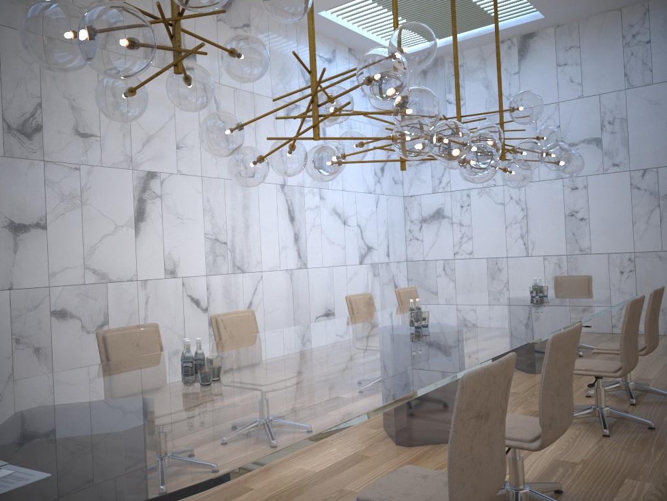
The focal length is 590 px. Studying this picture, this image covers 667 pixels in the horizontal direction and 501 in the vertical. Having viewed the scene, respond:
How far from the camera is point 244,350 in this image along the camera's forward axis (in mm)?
3827

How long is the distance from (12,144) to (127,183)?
4.13 ft

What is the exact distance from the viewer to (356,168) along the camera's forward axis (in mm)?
10184

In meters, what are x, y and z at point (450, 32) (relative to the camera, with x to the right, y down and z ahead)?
(1.99, -3.68, 9.97)

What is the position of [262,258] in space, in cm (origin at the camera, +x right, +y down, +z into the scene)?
(-99, 11, 825)

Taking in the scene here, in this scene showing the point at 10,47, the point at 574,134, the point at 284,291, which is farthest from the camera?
the point at 574,134

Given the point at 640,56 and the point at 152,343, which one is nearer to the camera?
the point at 152,343

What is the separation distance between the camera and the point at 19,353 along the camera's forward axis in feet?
18.3

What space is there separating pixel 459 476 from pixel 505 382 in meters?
0.43

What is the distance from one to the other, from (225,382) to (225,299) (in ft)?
16.1

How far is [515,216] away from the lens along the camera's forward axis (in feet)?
33.1

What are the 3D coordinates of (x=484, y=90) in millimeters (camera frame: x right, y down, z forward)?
(2668, -2826, 10382)

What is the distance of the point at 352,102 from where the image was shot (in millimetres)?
4256

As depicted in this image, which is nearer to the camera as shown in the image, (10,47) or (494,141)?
(494,141)

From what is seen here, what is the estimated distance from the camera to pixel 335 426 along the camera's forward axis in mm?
2014

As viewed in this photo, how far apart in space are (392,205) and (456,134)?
725 cm

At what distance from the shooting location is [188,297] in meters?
7.19

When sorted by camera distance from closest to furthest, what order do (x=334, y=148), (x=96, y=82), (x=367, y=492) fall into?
(x=367, y=492)
(x=334, y=148)
(x=96, y=82)

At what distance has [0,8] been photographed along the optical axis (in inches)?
220

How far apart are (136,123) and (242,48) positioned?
384cm

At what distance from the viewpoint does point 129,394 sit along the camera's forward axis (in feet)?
8.80

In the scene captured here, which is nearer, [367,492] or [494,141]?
[367,492]

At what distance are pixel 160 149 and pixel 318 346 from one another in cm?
410
